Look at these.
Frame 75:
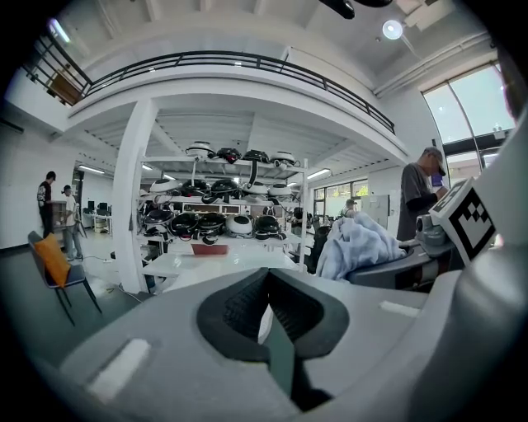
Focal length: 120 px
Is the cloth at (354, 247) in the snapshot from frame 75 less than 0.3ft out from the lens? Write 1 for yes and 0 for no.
0
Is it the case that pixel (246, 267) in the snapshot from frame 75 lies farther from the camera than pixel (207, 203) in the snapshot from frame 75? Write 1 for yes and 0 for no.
1
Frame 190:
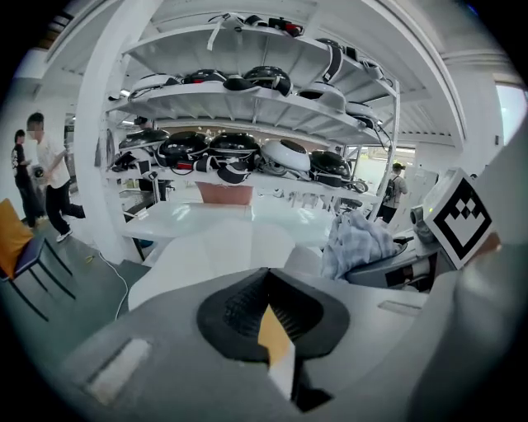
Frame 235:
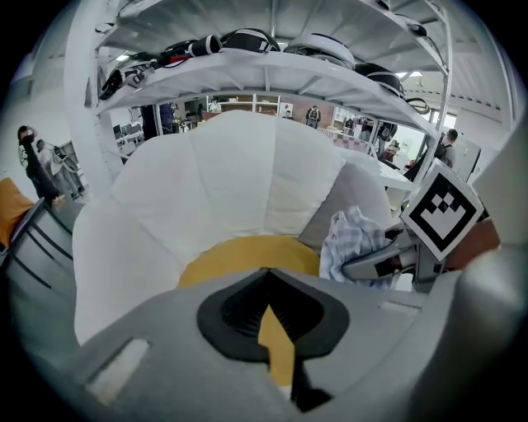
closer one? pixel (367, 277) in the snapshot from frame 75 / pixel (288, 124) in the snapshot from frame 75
Pixel (367, 277) in the snapshot from frame 75
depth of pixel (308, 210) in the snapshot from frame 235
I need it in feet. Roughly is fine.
1ft
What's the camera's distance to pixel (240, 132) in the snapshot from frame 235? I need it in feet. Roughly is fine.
1ft
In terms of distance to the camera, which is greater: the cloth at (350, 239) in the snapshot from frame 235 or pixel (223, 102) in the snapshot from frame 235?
Pixel (223, 102) in the snapshot from frame 235
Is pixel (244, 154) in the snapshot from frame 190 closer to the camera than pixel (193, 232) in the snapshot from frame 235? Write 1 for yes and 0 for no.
0
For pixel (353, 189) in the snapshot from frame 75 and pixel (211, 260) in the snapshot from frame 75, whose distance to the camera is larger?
Pixel (353, 189) in the snapshot from frame 75
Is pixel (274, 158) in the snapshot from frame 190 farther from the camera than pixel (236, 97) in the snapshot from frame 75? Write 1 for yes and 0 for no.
0
